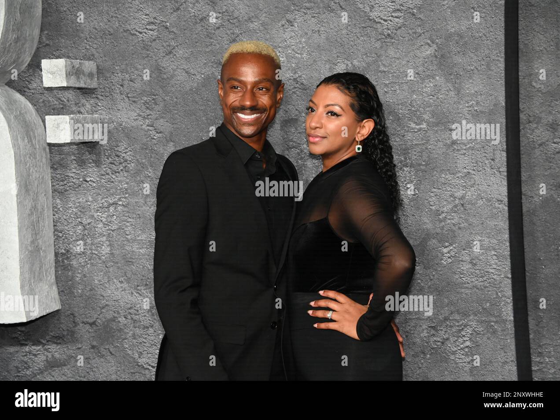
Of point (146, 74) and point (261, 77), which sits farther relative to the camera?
point (146, 74)

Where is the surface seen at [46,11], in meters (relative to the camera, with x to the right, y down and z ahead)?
(-1.18, -1.01, 3.12)

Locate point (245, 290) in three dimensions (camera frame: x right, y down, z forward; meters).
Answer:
(-0.14, 0.34, 2.58)

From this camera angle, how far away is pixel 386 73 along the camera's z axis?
306 cm

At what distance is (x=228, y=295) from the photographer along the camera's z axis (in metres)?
2.57

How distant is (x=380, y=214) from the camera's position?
2.42 meters

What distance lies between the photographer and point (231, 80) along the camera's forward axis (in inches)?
102

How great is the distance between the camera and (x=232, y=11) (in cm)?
307

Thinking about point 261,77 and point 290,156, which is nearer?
point 261,77

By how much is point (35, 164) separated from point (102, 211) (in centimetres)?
40

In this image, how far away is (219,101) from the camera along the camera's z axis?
3.11 m

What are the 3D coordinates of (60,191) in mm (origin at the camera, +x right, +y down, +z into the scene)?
(-1129, -94, 3172)

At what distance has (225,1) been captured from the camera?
3074mm

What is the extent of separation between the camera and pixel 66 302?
321 centimetres

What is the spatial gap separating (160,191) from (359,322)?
96cm

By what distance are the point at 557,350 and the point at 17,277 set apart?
2.67m

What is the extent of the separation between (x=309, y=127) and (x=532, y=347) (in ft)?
5.47

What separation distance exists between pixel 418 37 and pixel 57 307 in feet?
7.42

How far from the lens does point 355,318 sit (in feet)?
8.26

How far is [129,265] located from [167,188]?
2.83ft

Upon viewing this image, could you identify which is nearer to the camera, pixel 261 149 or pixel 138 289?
pixel 261 149
